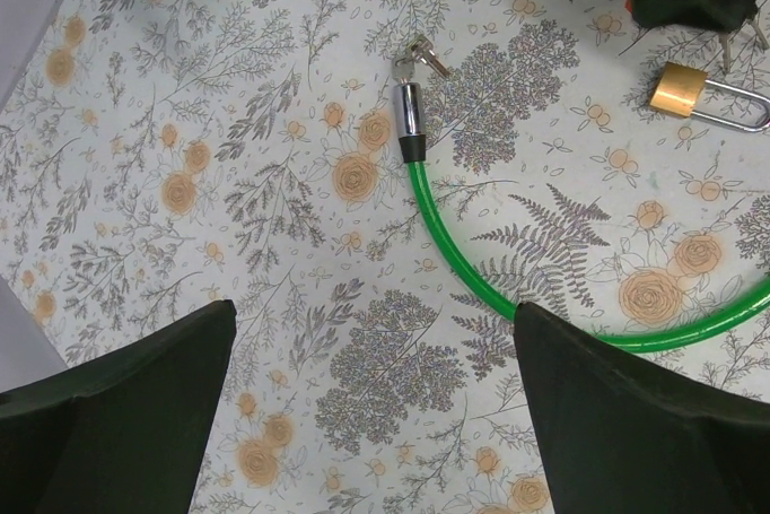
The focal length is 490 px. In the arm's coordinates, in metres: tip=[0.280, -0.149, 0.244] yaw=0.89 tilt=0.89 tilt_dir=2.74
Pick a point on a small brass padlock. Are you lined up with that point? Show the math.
Small brass padlock: pixel (683, 81)
Spot straight below the gripper: (478, 264)
Error right in the image: about 0.133 m
Error up in the image: about 0.122 m
Image right, in the arm's axes = (cos(yaw), sin(yaw)) = (cos(0.89), sin(0.89)) = (0.629, 0.777)
Image up, in the arm's axes = (-sin(yaw), cos(yaw)) = (-0.777, 0.629)
Move = error right * image right + error up * image up = 0.133 * (0.629, 0.777) + 0.122 * (-0.777, 0.629) = (-0.011, 0.180) m
Target = tip + move = (0.280, -0.149) + (-0.011, 0.180) = (0.269, 0.031) m
Length of the move = sqrt((-0.011)^2 + 0.180^2) = 0.180 m
Lined up (within 0.02 m)? 0.180 >= 0.02, so no
